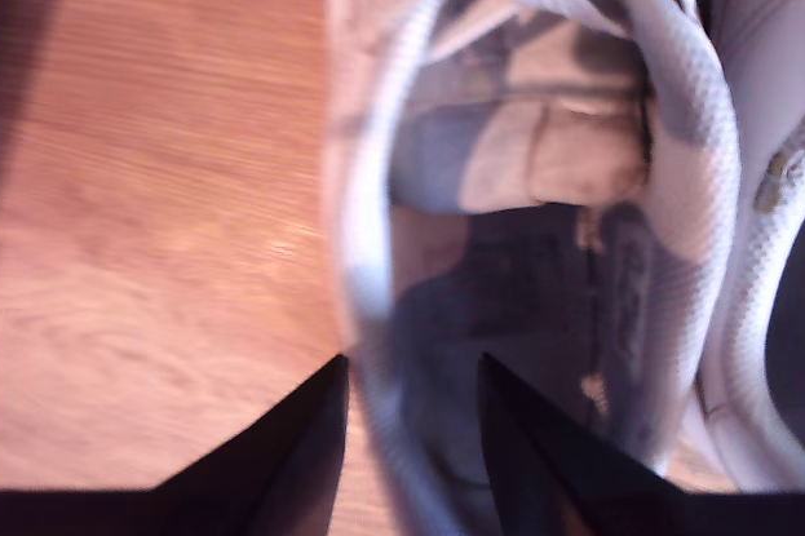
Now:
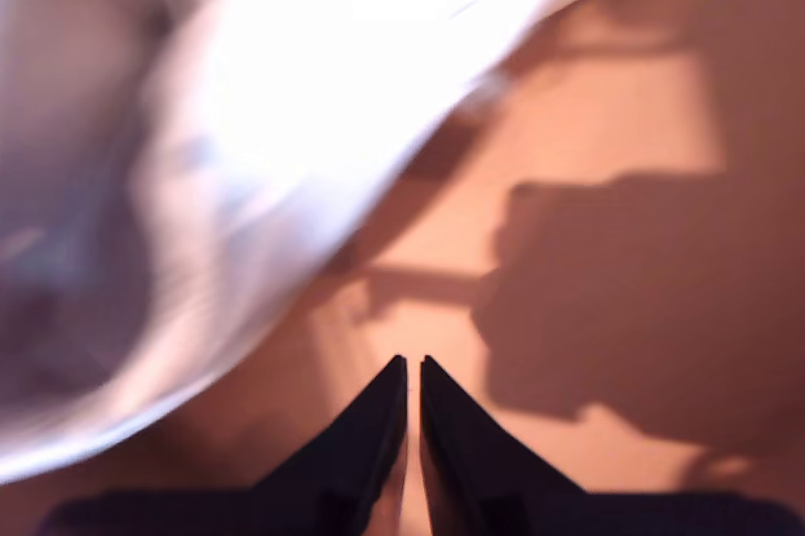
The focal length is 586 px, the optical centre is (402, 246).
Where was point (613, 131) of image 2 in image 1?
out of view
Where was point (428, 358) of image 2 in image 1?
on the gripper
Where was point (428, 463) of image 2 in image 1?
on the gripper
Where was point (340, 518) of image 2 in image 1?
on the gripper
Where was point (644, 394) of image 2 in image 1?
out of view
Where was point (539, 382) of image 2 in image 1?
out of view
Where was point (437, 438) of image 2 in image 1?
on the gripper
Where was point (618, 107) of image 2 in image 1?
out of view
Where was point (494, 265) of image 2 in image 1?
out of view
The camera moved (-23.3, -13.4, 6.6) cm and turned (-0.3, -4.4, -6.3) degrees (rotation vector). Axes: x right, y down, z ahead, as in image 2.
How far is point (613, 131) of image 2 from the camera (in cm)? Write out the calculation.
Same point in image 1: out of view, so can't triangulate
Depth by eye: about 15.8 cm
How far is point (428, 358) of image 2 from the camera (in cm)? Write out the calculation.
Same point in image 1: it moves with the camera, so can't triangulate
Depth by eye: about 12.7 cm
